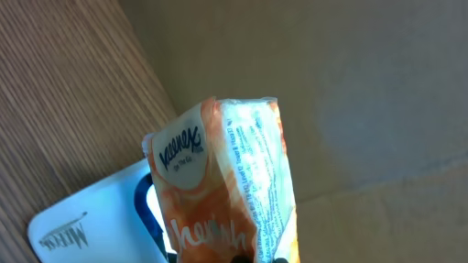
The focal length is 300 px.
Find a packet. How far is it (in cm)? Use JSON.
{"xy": [217, 156], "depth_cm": 8.9}
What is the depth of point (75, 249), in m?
0.157
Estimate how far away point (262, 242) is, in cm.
8.7
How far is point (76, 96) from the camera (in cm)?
20.9
